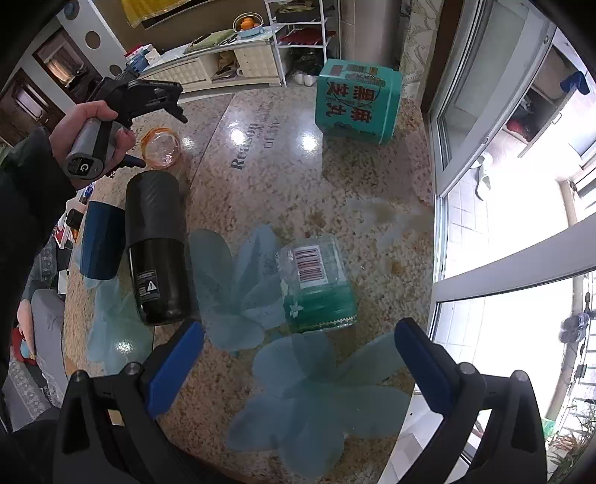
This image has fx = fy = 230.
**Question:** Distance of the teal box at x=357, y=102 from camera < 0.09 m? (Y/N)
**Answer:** N

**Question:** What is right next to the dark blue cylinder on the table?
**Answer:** A black bottle-shaped container is right next to the dark blue cylinder.

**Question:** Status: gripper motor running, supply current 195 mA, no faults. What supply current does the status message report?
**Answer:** 195 mA

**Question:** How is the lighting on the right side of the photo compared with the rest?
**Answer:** The right side is much brighter, with washed-out areas beyond the glass door.

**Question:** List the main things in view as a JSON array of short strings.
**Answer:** ["speckled table", "teal package with dark lettering", "clear and green container with a barcode", "black bottle-shaped container", "dark blue cylinder", "hand holding a black device", "shelf", "glass door", "gripper jaws"]

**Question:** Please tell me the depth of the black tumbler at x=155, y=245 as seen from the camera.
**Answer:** 0.203 m

